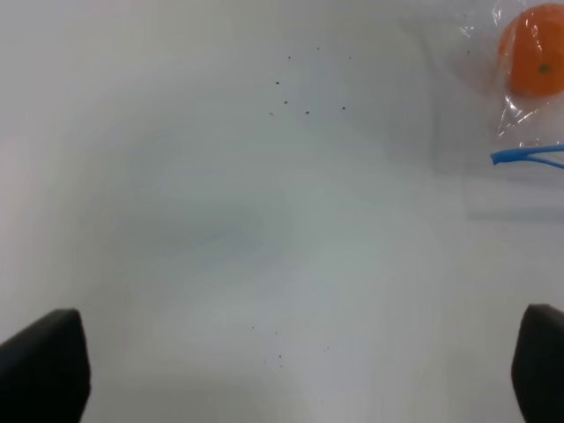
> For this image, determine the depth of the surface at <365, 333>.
38.2 cm
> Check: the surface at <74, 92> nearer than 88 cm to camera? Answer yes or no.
Yes
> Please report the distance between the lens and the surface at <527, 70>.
48.6 cm
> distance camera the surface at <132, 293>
40.3 cm
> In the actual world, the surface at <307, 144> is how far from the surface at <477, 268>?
17.2 cm
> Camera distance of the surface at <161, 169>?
45.0 cm
